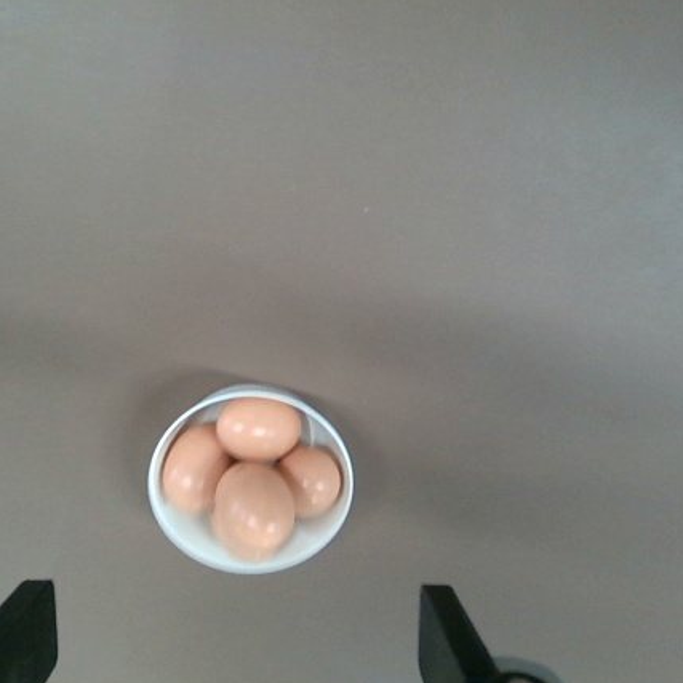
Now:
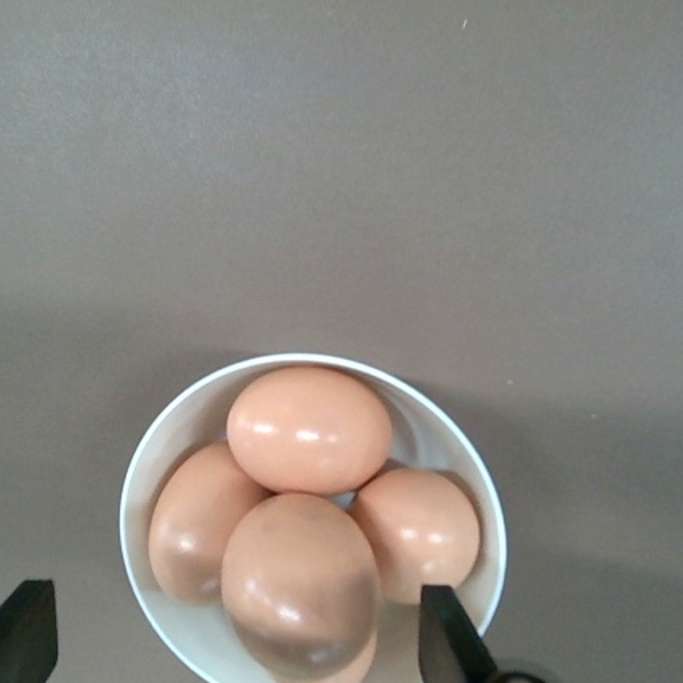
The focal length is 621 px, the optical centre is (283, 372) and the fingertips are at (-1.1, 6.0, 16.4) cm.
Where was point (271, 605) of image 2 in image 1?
[244, 520]
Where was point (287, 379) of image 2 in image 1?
[251, 403]
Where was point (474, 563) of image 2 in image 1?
[336, 497]
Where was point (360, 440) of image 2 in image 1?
[285, 434]
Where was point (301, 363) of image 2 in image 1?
[257, 393]
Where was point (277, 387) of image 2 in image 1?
[245, 407]
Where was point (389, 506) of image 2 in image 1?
[298, 469]
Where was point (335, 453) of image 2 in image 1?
[272, 441]
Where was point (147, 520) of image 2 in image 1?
[162, 465]
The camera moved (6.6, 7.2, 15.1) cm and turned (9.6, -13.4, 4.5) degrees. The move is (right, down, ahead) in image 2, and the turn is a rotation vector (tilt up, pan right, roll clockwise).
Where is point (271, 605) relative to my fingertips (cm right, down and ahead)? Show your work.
Match in image 1: (244, 520)
Lens distortion: small
With the camera's turn undone = (244, 520) rotated by (-9.6, 13.4, -4.5) degrees = (410, 636)
Disparity in x = 410 - 271 = 139 px
Pixels from centre = 410 - 283 = 127 px
Depth = (focal length × move right - pixels from centre × move ahead) / disparity = (621 × 6.6 - 127 × 15.1) / 139 = (4098.6 - 1917.7) / 139 = 2180.9 / 139 = 15.7 cm
Right of the camera = (x - centre x) × depth / focal length = (271 - 283) × 15.7 / 621 = -0.3 cm
Down from the camera = (y - centre y) × depth / focal length = (605 - 372) × 15.7 / 621 = 5.9 cm
From the fingertips = (right, down, depth) - fingertips = (-0.3, 5.9, 15.7) - (-1.1, 6.0, 16.4) = (0.8, -0.1, -0.7) cm
Would the fingertips close on that exact spot? yes
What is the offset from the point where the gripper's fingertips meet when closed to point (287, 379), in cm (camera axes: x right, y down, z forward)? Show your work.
Match in image 1: (251, 403)
Lens distortion: small
With the camera's turn undone = (251, 403) rotated by (-9.6, 13.4, -4.5) degrees = (406, 508)
Disparity in y = 508 - 379 = 129 px
Pixels from centre = 508 - 372 = 136 px
Depth = (focal length × move down - pixels from centre × move ahead) / disparity = (621 × 7.2 - 136 × 15.1) / 129 = (4471.2 - 2053.6) / 129 = 2417.6 / 129 = 18.7 cm
Right of the camera = (x - centre x) × depth / focal length = (287 - 283) × 18.7 / 621 = 0.1 cm
Down from the camera = (y - centre y) × depth / focal length = (379 - 372) × 18.7 / 621 = 0.2 cm
From the fingertips = (right, down, depth) - fingertips = (0.1, 0.2, 18.7) - (-1.1, 6.0, 16.4) = (1.2, -5.8, 2.3) cm
Would the fingertips close on that exact spot? no
